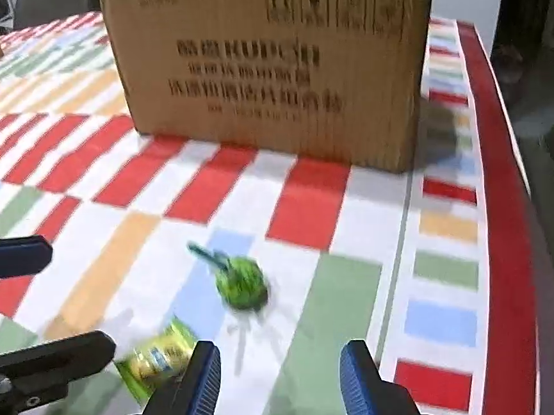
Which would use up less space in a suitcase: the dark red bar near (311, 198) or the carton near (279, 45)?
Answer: the dark red bar
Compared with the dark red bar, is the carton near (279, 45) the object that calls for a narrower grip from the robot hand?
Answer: no
